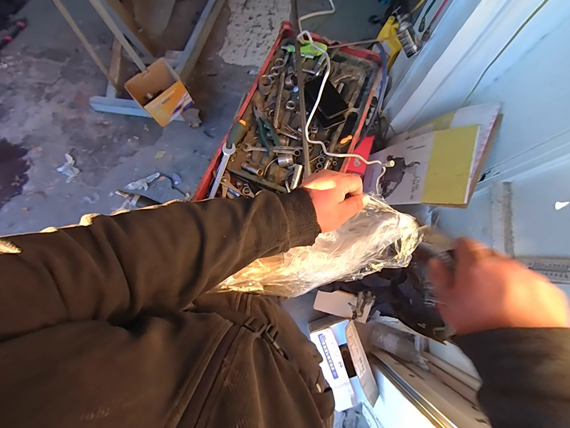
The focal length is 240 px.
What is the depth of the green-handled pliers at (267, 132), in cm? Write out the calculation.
Edge pixels: (252, 103), (273, 153)
True size across the line of sight: about 17.1 cm
Apparent size = sqrt((273 - 252)^2 + (153 - 103)^2) = 54 px
Distance from the camera = focal length * true size / apparent size = 240 * 17.1 / 54 = 76.0 cm
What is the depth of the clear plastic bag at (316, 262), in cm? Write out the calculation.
Edge pixels: (213, 290), (421, 232)
True size across the line of sight: about 41.6 cm
Apparent size = sqrt((421 - 213)^2 + (290 - 232)^2) = 216 px
Distance from the camera = focal length * true size / apparent size = 240 * 41.6 / 216 = 46.2 cm
